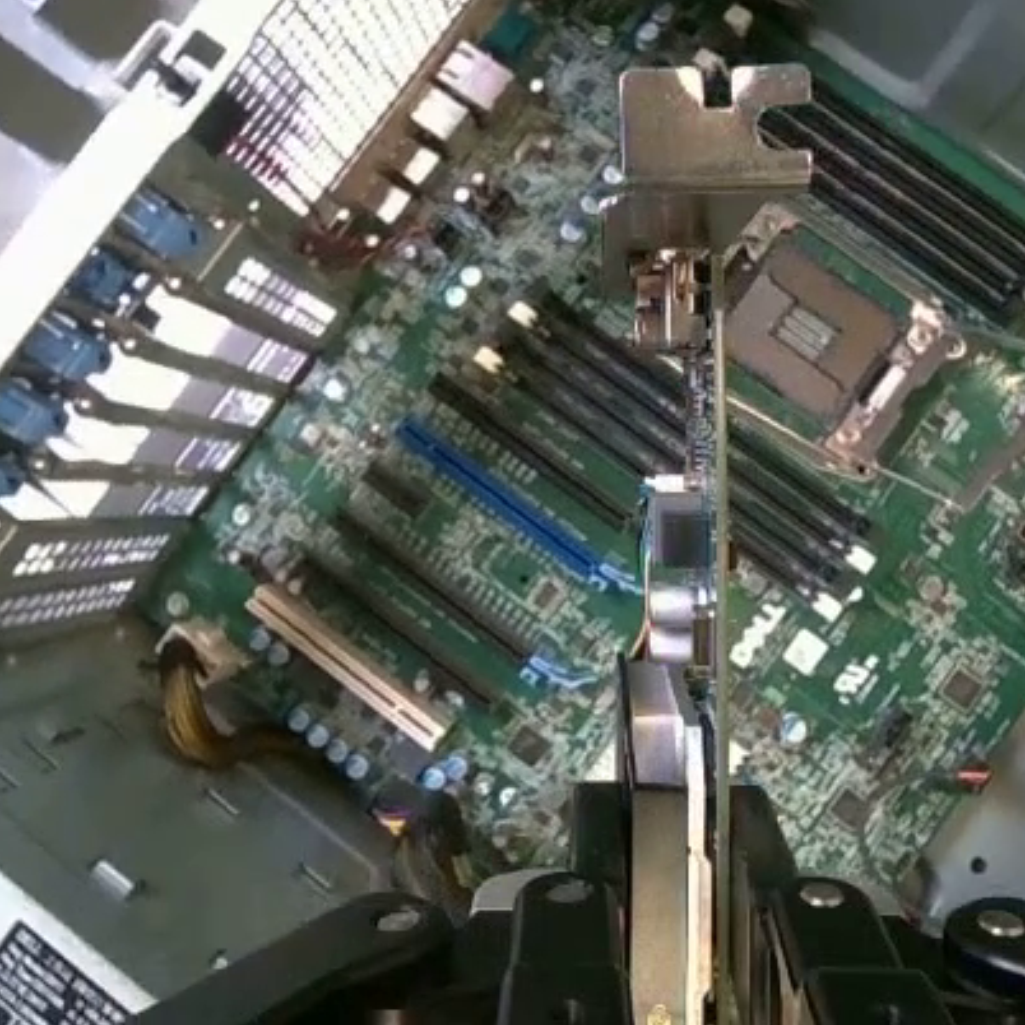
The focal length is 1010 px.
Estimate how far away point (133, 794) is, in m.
0.29
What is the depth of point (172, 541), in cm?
37.4
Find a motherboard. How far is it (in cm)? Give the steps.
Position in the image: (977, 404)
Edges: (362, 277), (1023, 710)
Apparent size = √((1023 - 362)² + (710 - 277)²) = 790 px
Actual size ≈ 28.9 cm
Depth = focal length · actual size / apparent size = 1010 · 28.9 / 790 = 36.9 cm
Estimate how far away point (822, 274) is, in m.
0.37
